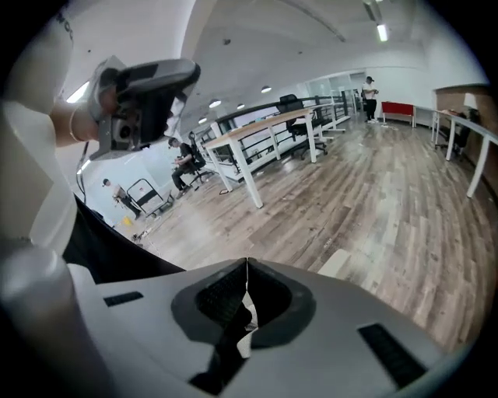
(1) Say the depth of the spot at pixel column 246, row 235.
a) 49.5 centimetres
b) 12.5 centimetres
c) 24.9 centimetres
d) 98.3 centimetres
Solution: d)
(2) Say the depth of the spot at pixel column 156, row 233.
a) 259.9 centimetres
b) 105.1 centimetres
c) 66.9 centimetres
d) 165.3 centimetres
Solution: d)
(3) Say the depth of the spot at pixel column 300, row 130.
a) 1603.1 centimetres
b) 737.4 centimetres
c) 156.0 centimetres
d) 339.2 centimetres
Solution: c)
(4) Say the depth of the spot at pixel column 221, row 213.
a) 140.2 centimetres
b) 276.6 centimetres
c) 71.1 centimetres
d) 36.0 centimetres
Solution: a)
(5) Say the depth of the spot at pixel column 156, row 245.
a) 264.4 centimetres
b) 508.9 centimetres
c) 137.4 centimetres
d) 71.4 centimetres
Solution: c)
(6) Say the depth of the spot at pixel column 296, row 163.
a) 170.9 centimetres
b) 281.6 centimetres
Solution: a)
